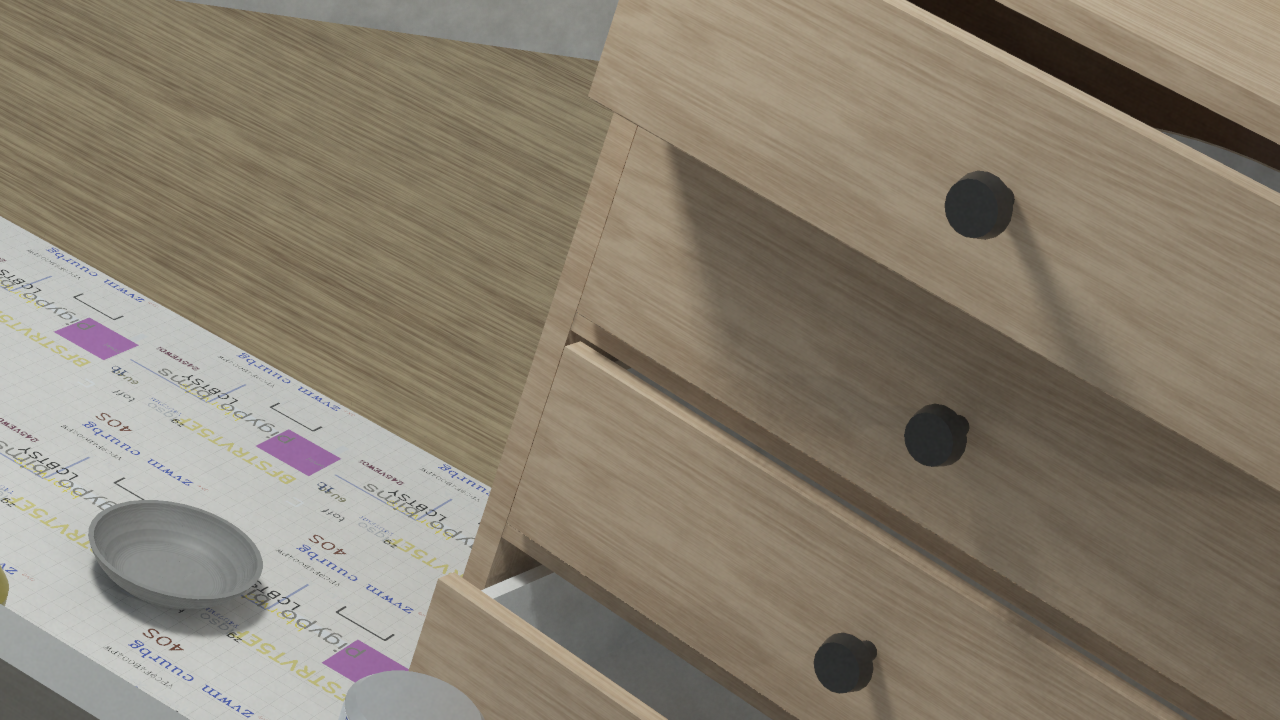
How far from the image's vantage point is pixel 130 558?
146.5 centimetres

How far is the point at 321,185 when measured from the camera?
3.640m

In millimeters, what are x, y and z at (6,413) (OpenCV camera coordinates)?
(-366, 31, 1567)

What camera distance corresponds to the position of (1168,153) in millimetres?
1054

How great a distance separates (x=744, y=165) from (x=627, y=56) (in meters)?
0.075

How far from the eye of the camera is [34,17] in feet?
12.636

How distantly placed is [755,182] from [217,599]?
0.426 m

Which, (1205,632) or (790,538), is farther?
(790,538)

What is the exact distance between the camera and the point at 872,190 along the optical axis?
1133mm

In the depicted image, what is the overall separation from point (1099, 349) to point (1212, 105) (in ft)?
0.370

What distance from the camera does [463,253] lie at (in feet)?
11.765

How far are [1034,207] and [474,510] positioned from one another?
620 mm

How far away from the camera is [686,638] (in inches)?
51.11

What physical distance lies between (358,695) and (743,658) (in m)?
0.190

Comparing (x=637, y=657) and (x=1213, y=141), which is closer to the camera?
(x=1213, y=141)

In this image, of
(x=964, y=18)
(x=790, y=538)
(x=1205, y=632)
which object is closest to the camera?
(x=1205, y=632)

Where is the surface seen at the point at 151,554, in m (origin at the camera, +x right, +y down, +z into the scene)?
(-0.266, 0.106, 1.475)

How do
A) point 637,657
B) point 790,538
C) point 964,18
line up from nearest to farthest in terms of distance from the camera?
point 790,538, point 964,18, point 637,657

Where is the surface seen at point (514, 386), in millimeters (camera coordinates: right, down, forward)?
(-152, 32, 3288)

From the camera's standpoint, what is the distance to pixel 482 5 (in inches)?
168.57

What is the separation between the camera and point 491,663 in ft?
4.300

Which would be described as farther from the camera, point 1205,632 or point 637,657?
point 637,657

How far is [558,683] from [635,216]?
0.225 meters
